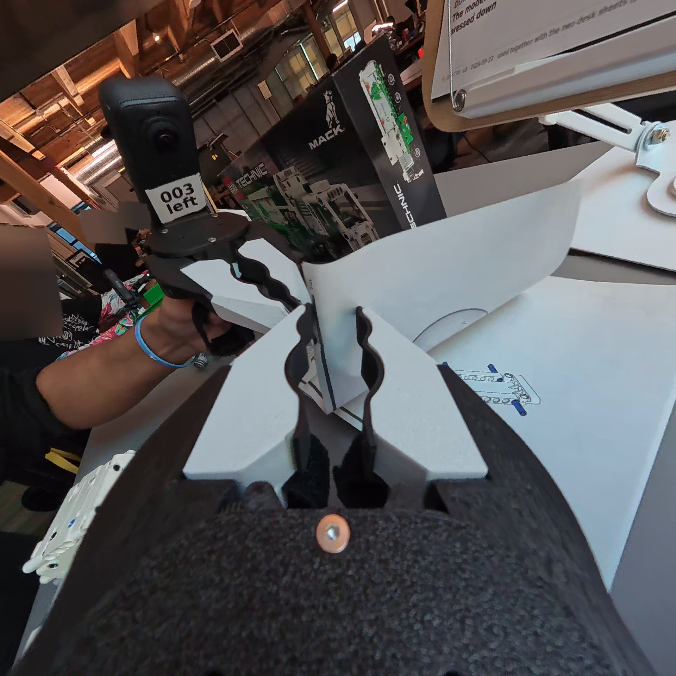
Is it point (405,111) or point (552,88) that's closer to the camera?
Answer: Point (552,88)
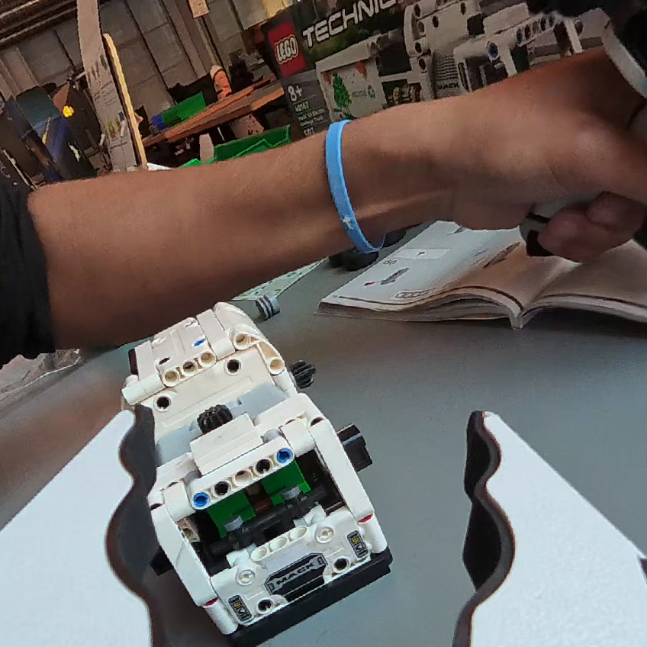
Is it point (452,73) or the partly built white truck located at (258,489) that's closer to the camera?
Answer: The partly built white truck located at (258,489)
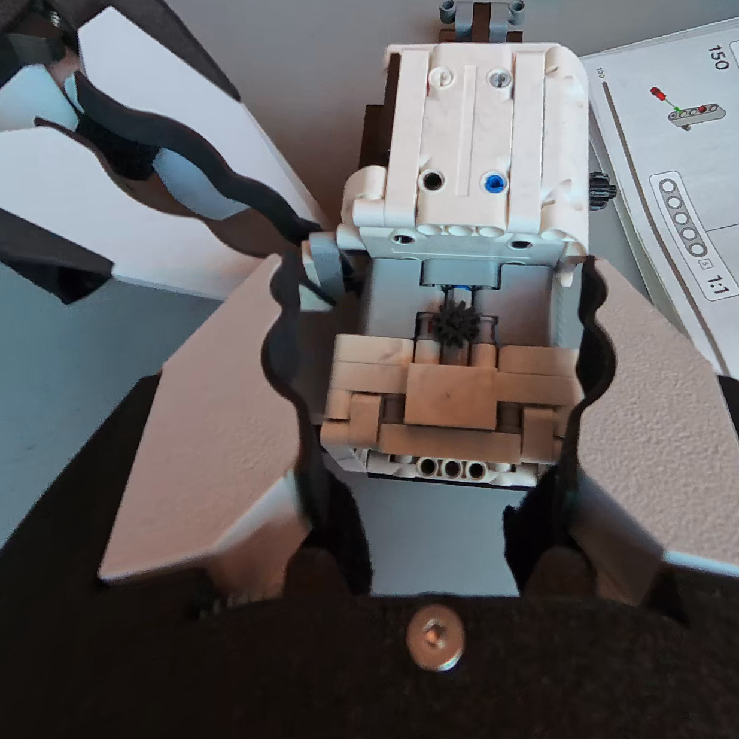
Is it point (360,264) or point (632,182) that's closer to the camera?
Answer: Point (360,264)
